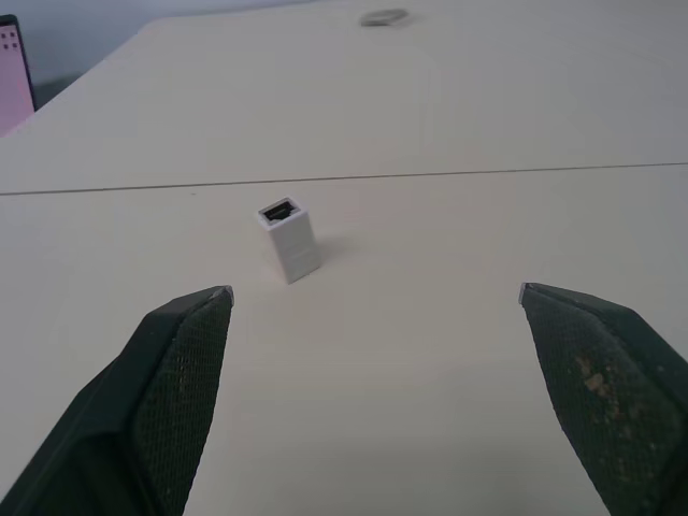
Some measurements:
The real-world width of the white coupler is close to 2.0 centimeters.
The estimated depth of the white coupler from the camera is 19.3 centimeters.
Measured end to end, the white coupler is approximately 3.8 centimeters.
